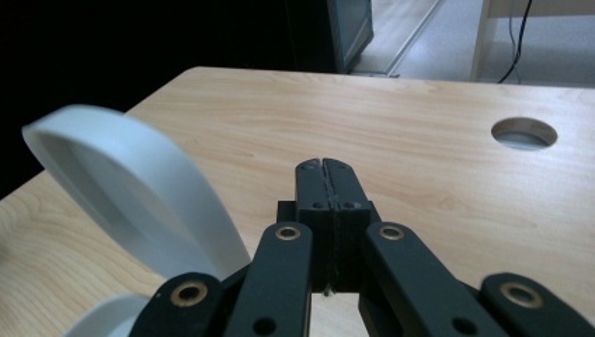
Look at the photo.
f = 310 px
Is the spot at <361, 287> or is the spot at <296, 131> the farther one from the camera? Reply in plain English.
As for the spot at <361, 287> and the spot at <296, 131>, the farther away is the spot at <296, 131>.
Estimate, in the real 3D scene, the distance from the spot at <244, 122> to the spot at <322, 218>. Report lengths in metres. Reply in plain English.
Measured in 3D, the distance from the spot at <244, 122> to the spot at <322, 218> is 0.337 m.
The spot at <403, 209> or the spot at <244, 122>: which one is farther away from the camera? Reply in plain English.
Of the spot at <403, 209> and the spot at <244, 122>, the one sitting further away is the spot at <244, 122>.
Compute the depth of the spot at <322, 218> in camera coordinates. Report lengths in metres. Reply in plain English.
Along the camera's viewing axis, the spot at <322, 218> is 0.079 m out.
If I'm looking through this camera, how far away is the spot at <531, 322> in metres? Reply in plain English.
In this image, the depth of the spot at <531, 322> is roughly 0.050 m.
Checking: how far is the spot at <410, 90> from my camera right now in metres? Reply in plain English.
The camera depth at the spot at <410, 90> is 0.363 m.
